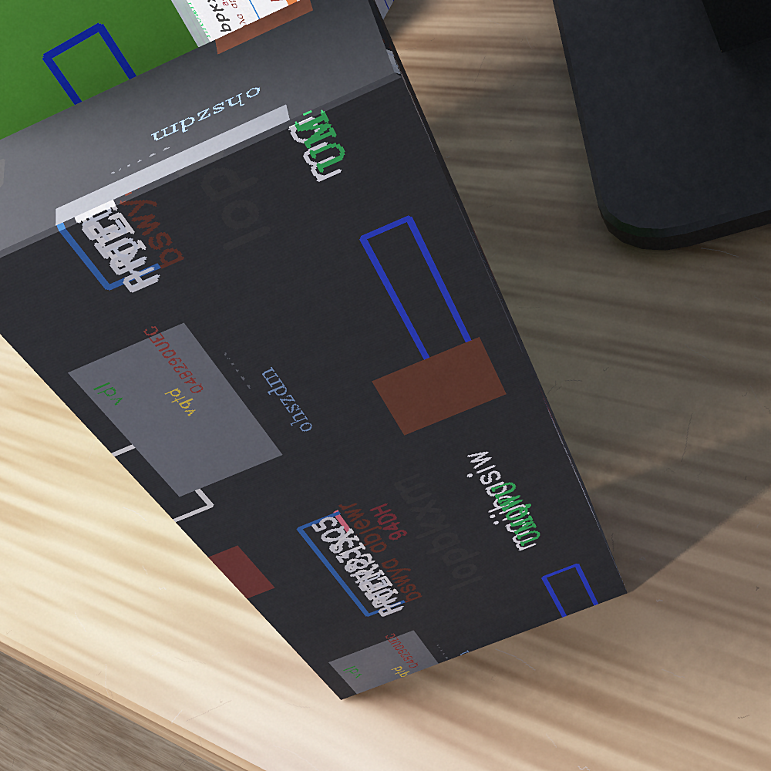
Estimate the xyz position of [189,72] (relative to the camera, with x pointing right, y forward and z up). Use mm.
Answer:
(-36, 213, 57)

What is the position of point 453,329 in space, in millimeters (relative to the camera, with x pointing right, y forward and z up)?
(14, 232, 11)

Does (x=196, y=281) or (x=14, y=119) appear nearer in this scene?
(x=196, y=281)

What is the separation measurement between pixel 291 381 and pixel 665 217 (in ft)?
0.631

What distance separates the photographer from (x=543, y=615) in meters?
0.314

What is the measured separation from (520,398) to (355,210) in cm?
6.5

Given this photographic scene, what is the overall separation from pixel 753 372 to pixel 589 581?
0.086 m

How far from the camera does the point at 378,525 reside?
0.272 metres

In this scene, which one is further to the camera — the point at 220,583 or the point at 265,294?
the point at 220,583

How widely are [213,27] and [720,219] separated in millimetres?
265

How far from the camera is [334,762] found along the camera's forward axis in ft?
1.036

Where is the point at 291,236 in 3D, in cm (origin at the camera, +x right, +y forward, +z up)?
(-1.7, 20.8, 2.7)

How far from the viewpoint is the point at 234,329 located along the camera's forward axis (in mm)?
221

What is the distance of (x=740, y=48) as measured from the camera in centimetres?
41.9

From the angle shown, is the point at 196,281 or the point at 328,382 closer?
the point at 196,281

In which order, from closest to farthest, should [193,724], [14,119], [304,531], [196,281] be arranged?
1. [196,281]
2. [14,119]
3. [304,531]
4. [193,724]

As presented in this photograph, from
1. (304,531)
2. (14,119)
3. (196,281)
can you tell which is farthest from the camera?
(304,531)

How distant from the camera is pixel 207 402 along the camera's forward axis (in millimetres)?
233

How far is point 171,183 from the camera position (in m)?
0.195

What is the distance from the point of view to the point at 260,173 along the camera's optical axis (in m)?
0.197

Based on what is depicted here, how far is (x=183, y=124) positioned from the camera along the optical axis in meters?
0.203

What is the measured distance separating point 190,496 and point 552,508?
8.7 cm

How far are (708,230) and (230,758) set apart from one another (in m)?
0.219
